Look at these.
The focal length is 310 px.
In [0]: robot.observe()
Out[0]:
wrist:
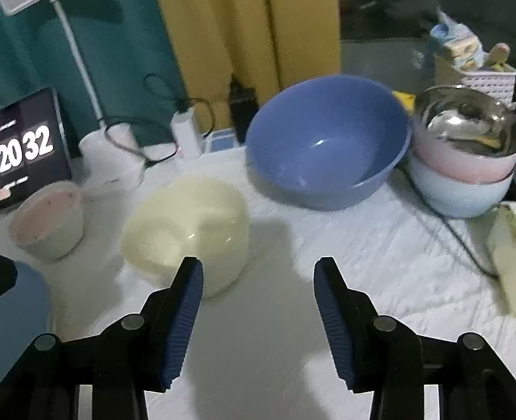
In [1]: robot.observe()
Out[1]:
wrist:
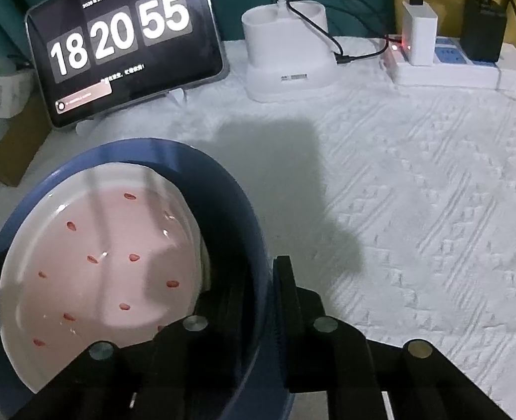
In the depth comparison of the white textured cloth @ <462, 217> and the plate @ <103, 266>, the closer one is the plate.
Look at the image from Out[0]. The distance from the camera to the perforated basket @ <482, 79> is 11.0 in.
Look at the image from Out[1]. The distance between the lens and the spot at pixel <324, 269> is 8.0 in.
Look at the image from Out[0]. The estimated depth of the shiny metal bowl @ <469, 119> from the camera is 9.9 in.
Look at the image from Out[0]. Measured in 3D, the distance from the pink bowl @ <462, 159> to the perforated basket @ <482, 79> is 6.9 in.
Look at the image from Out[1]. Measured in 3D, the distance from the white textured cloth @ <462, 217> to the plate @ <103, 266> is 10.0 in.
